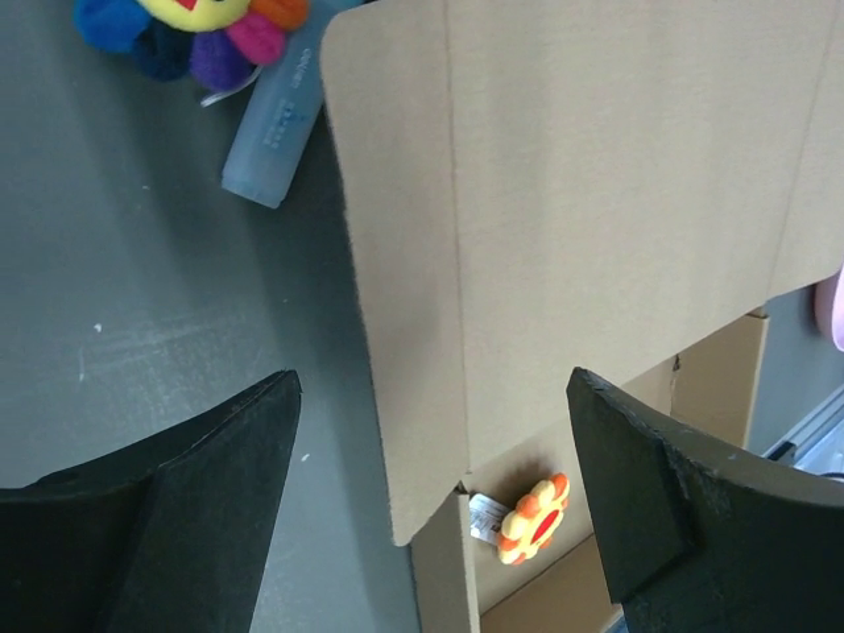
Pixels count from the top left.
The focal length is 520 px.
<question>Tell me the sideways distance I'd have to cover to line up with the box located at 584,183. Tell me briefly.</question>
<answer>Just about 58 millimetres to the right.</answer>
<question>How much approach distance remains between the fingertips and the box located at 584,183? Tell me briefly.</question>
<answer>Approximately 85 millimetres.</answer>
